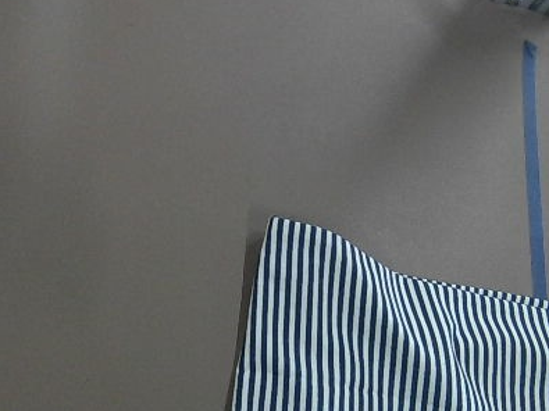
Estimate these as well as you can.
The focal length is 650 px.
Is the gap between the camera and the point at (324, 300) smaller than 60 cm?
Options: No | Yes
Yes

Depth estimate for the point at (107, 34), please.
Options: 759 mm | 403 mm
403 mm

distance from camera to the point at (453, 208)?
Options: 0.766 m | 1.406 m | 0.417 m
0.417 m

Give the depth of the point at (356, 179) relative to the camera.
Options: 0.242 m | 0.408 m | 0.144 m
0.408 m

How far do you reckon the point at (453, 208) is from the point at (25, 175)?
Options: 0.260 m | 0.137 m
0.260 m

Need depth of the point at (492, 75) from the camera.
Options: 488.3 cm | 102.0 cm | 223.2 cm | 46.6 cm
46.6 cm

